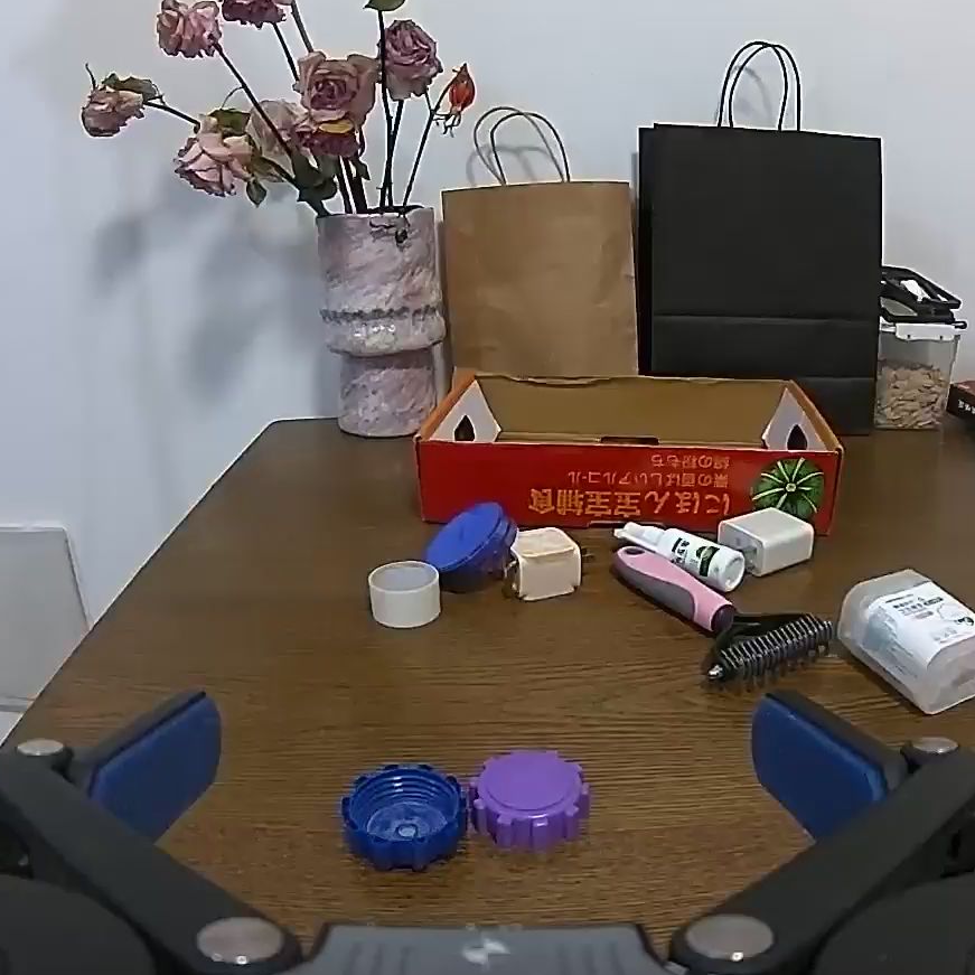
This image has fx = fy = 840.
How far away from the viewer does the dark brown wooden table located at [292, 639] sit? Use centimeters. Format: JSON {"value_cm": 50}
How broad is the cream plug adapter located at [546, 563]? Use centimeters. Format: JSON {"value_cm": 5}
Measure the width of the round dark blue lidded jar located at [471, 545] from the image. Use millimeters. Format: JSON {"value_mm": 58}
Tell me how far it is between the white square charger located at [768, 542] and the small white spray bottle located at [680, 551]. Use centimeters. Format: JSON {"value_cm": 6}
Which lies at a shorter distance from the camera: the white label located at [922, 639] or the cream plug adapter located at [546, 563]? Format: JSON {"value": "white label"}
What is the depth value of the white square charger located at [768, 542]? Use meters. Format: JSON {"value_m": 0.54}
